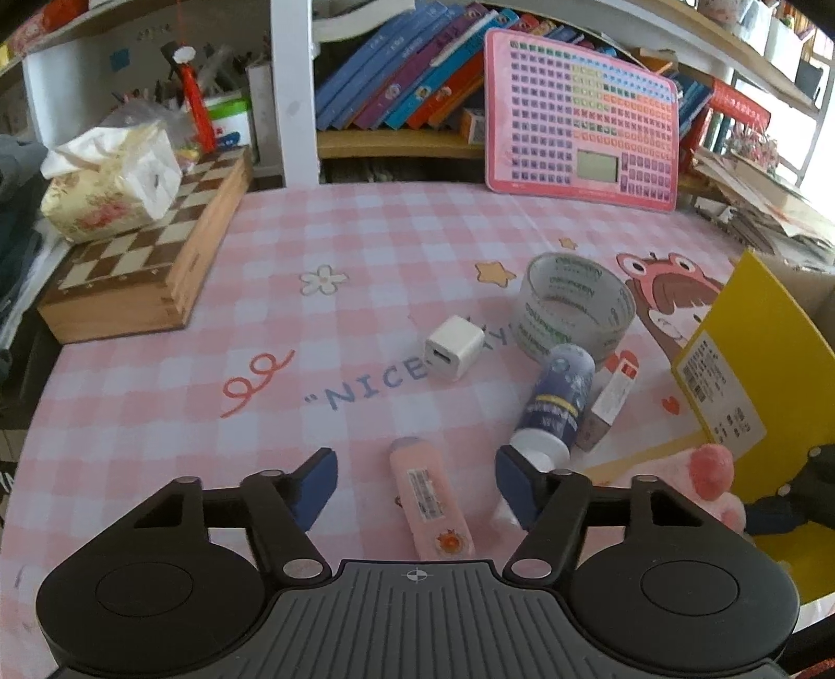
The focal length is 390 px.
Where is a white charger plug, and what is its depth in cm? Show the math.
Pixel: (453, 348)
Endpoints: (434, 377), (467, 320)
Span in the image = sqrt((467 - 434)**2 + (377 - 320)**2) = 66 px
Physical span ~ 4.1 cm
Depth = focal length * physical span / span in the image = 390 * 4.1 / 66 = 24.2 cm
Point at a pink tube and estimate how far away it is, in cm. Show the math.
Pixel: (429, 504)
Endpoints: (403, 510), (453, 492)
Span in the image = sqrt((453 - 403)**2 + (510 - 492)**2) = 53 px
Physical span ~ 2.5 cm
Depth = focal length * physical span / span in the image = 390 * 2.5 / 53 = 18.4 cm
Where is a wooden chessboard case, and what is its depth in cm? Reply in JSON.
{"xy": [151, 261], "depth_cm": 23.3}
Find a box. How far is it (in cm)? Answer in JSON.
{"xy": [751, 366], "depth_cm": 18.2}
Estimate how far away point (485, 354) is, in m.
0.260
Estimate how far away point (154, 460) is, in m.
0.188
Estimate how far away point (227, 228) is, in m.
0.349
